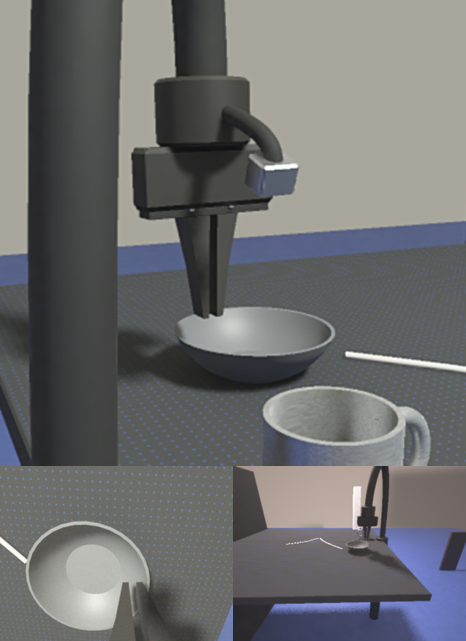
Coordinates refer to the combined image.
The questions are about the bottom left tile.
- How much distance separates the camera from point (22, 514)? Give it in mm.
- 162 mm, roughly.
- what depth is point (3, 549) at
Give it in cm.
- About 17.9 cm from the camera.
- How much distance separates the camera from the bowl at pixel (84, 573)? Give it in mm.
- I'd say 182 mm.
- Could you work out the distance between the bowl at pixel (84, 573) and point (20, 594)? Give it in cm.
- Best guess: 10.9 cm.
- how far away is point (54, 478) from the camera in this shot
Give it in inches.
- Close to 5.8 in.
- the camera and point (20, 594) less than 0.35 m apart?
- Yep
